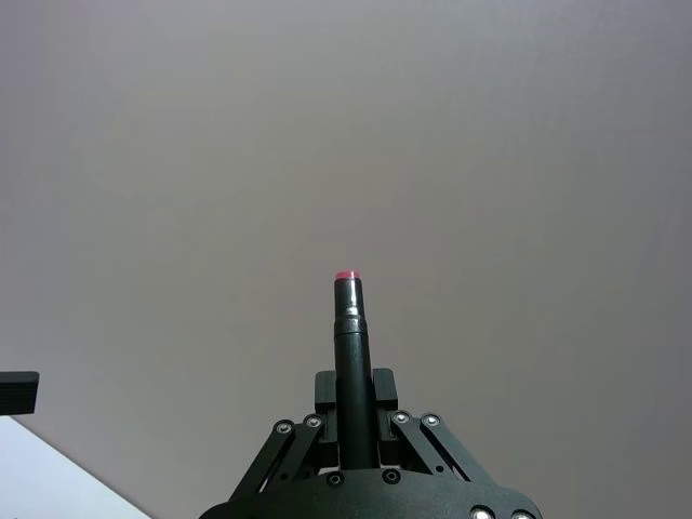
Does pixel (222, 417) fall at a range of less than 0.57 m from the camera? Yes.
Does pixel (471, 431) fall at a range of less than 0.12 m from the camera? No.
Does pixel (229, 471) fall at a range of less than 0.7 m from the camera? Yes.
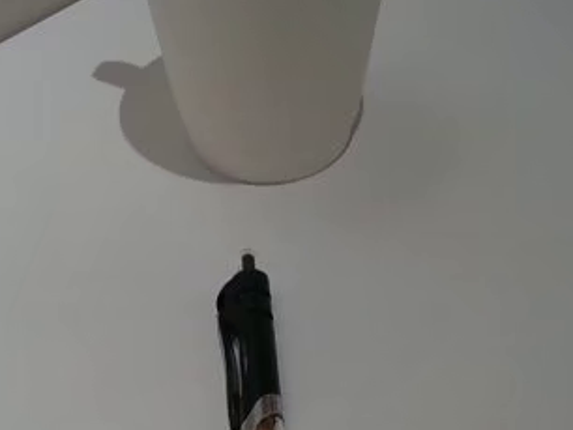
Does pixel (81, 124) fall at a range of less than 0.5 m from the camera? Yes.
Does pixel (418, 17) fall at a range of less than 0.2 m from the camera? No.
Does pixel (150, 389) fall at a range of less than 0.13 m from the camera? No.
